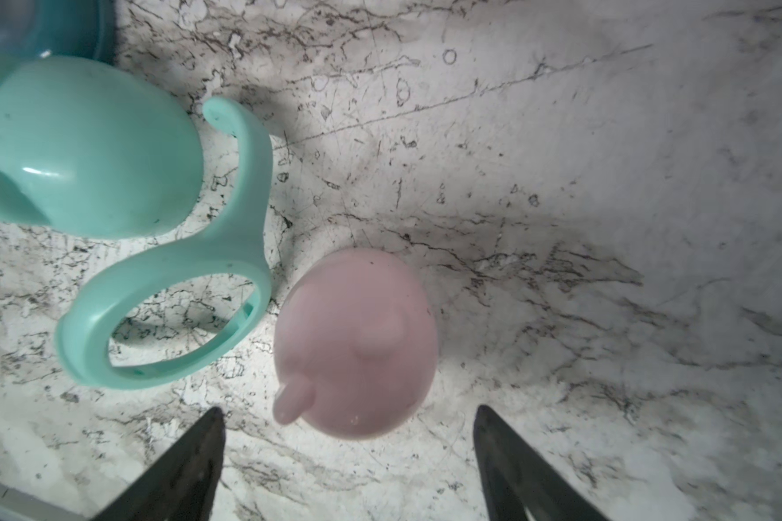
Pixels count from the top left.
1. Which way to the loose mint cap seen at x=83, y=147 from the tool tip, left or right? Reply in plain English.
left
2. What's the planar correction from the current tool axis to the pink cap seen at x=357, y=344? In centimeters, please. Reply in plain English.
You'd move 0.1 centimetres to the right and 2.5 centimetres up.
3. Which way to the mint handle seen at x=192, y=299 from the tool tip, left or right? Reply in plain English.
left
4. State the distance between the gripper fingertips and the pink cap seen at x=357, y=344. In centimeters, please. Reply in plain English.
It measures 2.6 centimetres.
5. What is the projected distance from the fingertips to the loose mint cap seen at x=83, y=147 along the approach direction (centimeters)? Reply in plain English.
4.2 centimetres in the pointing direction.
